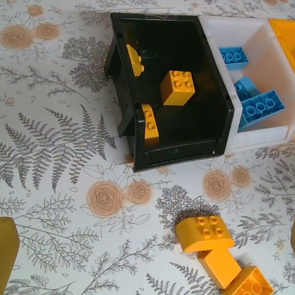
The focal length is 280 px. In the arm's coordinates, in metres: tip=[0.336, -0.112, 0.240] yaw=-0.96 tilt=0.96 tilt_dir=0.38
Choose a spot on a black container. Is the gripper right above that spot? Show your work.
Black container: at (122, 49)
Going straight down, the gripper lands at: (86, 254)
Offset right in the picture: about 0.012 m
Offset up in the picture: about 0.203 m
Picture right, in the arm's axes = (cos(yaw), sin(yaw)) = (cos(-0.96), sin(-0.96)) = (0.574, -0.819)
Picture up, in the arm's axes = (-sin(yaw), cos(yaw)) = (0.819, 0.574)
Move = offset right * picture right + offset up * picture up = 0.012 * (0.574, -0.819) + 0.203 * (0.819, 0.574) = (0.173, 0.107) m
Target = tip + move = (0.336, -0.112) + (0.173, 0.107) = (0.509, -0.005) m
Length of the move = sqrt(0.173^2 + 0.107^2) = 0.203 m
Lined up (within 0.02 m)? 0.203 >= 0.02, so no
